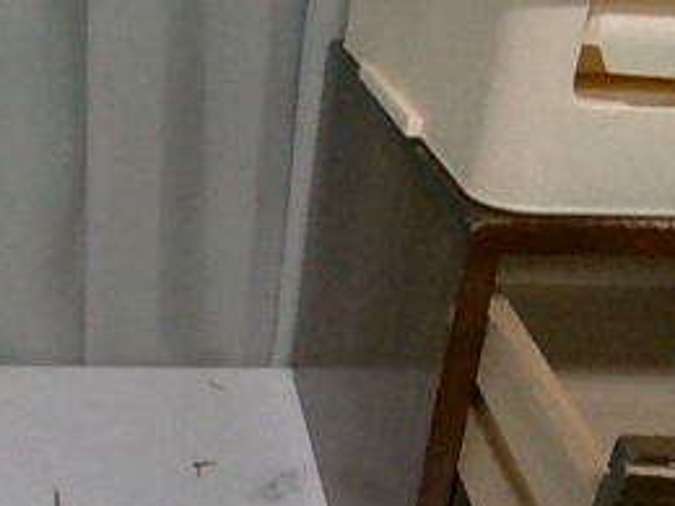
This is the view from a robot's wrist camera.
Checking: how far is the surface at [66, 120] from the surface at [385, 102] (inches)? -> 8.5
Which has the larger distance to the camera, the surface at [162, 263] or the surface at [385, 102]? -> surface at [162, 263]
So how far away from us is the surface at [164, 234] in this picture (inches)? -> 24.6
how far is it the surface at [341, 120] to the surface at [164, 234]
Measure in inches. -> 5.5
